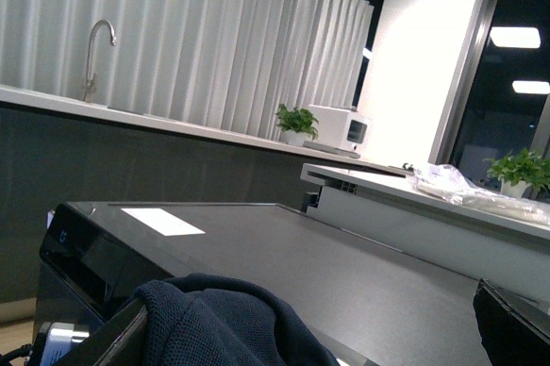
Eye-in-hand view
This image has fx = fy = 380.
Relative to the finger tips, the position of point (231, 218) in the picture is higher.
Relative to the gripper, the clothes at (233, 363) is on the left.
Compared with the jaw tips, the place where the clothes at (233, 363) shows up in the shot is lower.
